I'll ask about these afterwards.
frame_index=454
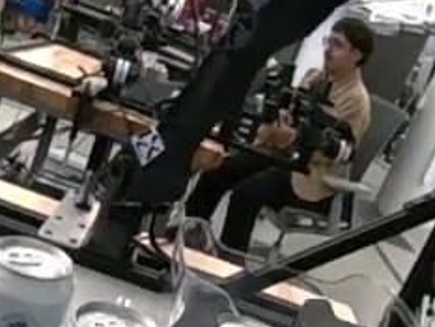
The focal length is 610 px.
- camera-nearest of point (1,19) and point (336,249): point (336,249)
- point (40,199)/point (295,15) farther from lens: point (40,199)
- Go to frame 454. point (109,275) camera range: 27.7 in
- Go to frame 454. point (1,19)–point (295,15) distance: 169.7 in
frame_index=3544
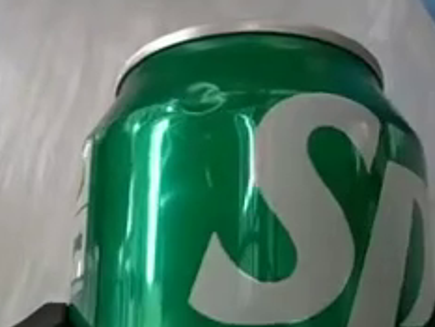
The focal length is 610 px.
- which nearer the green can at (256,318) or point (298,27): the green can at (256,318)
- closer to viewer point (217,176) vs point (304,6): point (217,176)
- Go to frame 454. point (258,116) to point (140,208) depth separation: 59.0 in
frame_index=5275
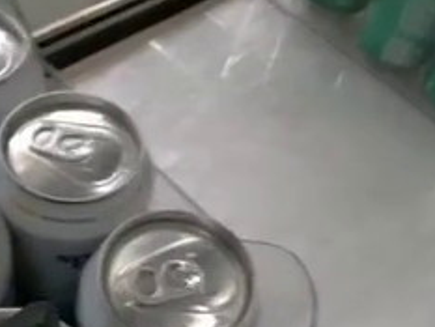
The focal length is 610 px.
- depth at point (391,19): 19.2 in
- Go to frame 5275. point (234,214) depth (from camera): 15.5 in
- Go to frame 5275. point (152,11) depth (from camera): 19.7 in
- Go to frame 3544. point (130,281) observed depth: 3.4 in
